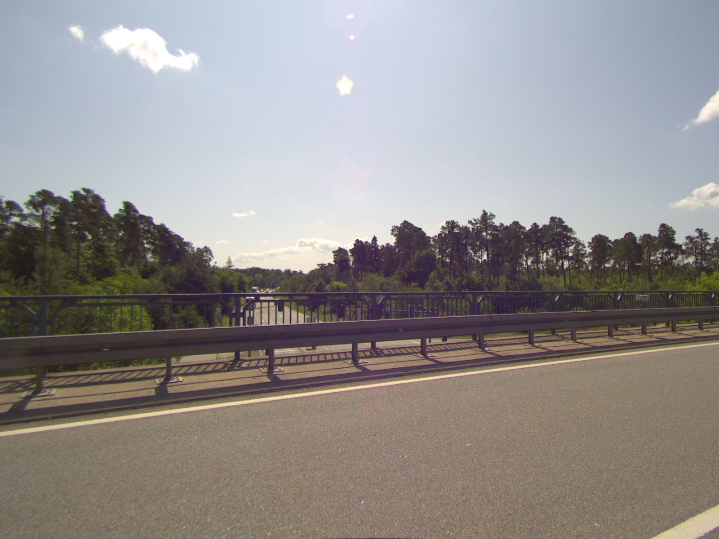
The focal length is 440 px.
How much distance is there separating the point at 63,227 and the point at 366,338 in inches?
3166

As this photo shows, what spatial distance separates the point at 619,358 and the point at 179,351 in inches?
278

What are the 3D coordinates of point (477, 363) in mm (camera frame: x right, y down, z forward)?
(1889, 1445, 7016)

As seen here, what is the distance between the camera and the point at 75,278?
18.2m

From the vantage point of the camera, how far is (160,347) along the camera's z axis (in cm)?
536

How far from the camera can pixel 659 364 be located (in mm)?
7177

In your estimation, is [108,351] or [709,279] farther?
[709,279]

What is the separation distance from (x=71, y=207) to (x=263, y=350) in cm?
7693

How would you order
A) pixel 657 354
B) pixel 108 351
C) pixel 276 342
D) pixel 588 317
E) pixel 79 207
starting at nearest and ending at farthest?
pixel 108 351
pixel 276 342
pixel 657 354
pixel 588 317
pixel 79 207

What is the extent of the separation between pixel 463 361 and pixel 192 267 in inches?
3056

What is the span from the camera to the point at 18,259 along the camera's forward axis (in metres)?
65.3

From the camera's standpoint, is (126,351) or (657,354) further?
(657,354)

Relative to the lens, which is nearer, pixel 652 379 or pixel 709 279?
pixel 652 379

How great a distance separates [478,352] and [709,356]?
4.44m

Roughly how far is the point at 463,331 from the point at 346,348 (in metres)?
2.10

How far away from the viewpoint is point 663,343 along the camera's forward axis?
927 cm

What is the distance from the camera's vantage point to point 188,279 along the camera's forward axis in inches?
2971

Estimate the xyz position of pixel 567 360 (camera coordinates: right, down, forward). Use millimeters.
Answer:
(3457, 1457, 7195)

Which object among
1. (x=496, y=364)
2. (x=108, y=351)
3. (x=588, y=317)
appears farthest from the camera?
(x=588, y=317)

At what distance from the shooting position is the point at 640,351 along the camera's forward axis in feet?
27.4

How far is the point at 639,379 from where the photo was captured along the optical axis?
611 cm

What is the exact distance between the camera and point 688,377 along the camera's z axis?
20.7 feet

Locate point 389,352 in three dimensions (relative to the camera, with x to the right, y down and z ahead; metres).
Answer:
(0.52, 1.36, 7.52)
